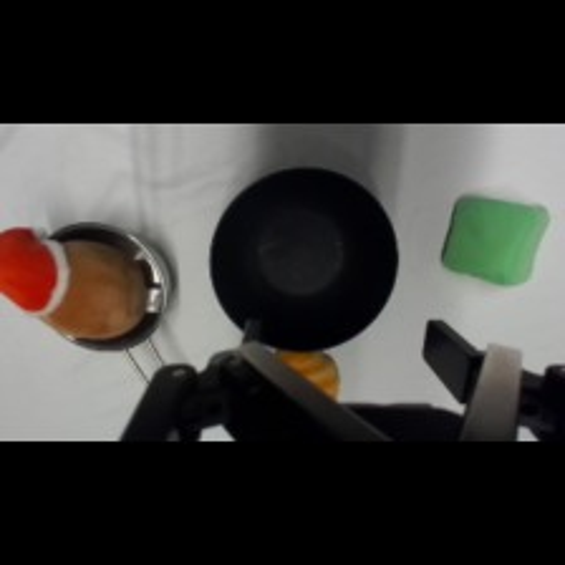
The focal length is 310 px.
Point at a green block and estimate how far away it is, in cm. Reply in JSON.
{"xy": [495, 243], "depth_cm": 30.4}
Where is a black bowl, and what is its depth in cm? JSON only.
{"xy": [311, 256], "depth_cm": 34.0}
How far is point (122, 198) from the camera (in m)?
0.326
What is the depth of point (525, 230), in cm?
29.1
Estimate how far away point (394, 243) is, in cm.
27.6
